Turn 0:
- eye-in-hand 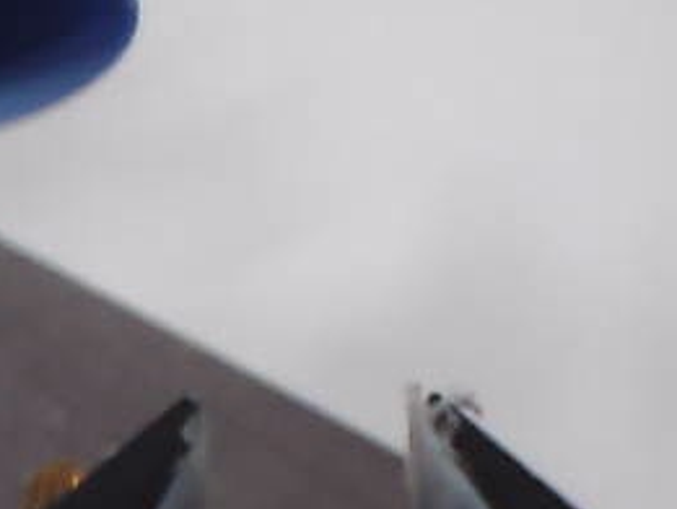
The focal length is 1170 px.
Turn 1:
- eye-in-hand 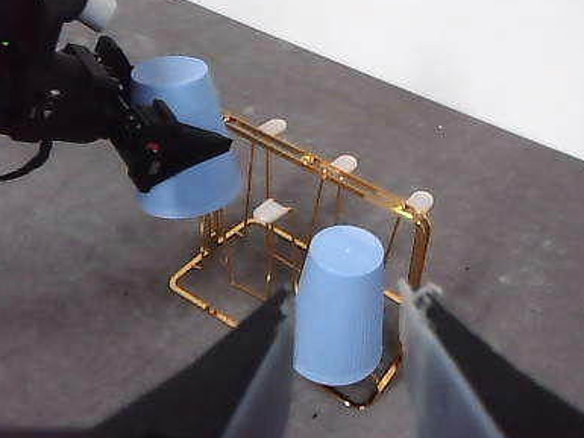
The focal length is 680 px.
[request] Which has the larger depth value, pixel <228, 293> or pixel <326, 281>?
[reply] pixel <228, 293>
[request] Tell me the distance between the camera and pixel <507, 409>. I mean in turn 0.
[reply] roughly 96 cm
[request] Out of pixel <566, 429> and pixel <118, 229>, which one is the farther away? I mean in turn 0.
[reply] pixel <118, 229>
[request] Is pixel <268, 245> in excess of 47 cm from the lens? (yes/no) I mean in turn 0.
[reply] yes
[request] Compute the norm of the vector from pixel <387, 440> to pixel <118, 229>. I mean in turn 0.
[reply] roughly 33 cm
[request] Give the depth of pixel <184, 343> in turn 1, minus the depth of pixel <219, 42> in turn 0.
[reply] -39 cm
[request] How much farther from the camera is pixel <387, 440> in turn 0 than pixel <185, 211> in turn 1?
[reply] 48 cm
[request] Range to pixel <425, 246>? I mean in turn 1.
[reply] roughly 53 cm
